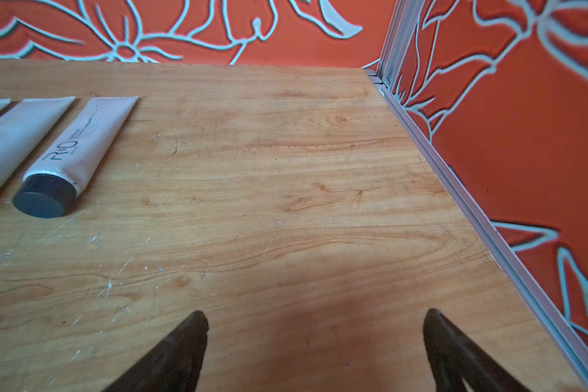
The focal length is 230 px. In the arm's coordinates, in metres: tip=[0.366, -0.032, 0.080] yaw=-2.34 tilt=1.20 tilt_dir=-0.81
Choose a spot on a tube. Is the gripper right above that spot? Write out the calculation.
Tube: pixel (57, 178)
Where the gripper would land: (304, 353)
Offset right in the picture ≈ -0.205 m
Offset up in the picture ≈ 0.099 m
Picture right, in the arm's axes = (cos(yaw), sin(yaw)) = (cos(-2.34), sin(-2.34)) = (-0.696, -0.718)
Picture up, in the arm's axes = (-sin(yaw), cos(yaw)) = (0.718, -0.696)
Move = offset right × picture right + offset up × picture up = -0.205 × (-0.696, -0.718) + 0.099 × (0.718, -0.696) = (0.214, 0.078) m
Goal = tip + move = (0.366, -0.032) + (0.214, 0.078) = (0.580, 0.046) m
Length of the move = √(0.214² + 0.078²) = 0.228 m
Lined up (within 0.02 m)? 0.228 ≥ 0.02, so no
